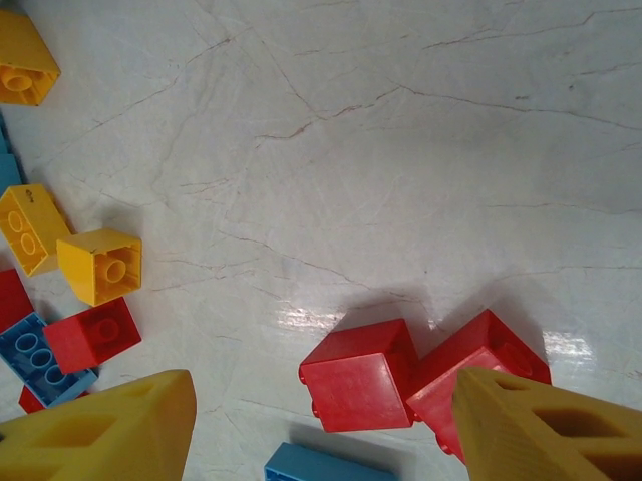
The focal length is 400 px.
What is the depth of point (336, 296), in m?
0.18
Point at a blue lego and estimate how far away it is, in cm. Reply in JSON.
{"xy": [25, 351], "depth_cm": 26.2}
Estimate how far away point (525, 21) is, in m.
0.13
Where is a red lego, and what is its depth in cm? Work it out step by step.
Location: (355, 375)
Edges: (310, 391), (411, 371)
Apparent size = √((411 − 310)² + (391 − 371)²) = 103 px
Real size ≈ 4.2 cm
Depth = focal length × real size / apparent size = 400 × 4.2 / 103 = 16.3 cm
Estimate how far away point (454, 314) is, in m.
0.16
